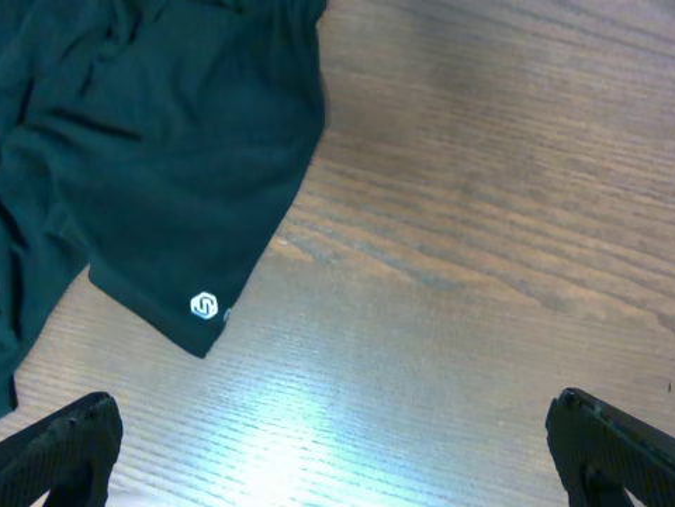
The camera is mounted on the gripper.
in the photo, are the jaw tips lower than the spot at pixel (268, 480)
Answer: No.
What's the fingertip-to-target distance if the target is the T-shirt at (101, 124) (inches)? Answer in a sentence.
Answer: Measured from the fingertips, the T-shirt at (101, 124) is 12.1 inches away.
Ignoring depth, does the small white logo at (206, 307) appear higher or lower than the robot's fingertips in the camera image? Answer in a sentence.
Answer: The small white logo at (206, 307) is higher in the camera image.
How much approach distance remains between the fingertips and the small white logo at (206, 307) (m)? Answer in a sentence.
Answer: Projected onto the approach axis, the distance from the fingertips to the small white logo at (206, 307) comes to 0.194 meters.
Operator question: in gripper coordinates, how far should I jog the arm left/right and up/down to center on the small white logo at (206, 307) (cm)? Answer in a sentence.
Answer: To line the gripper up with the small white logo at (206, 307) in its own frame, it should move 8.9 centimeters left and 9.9 centimeters down.
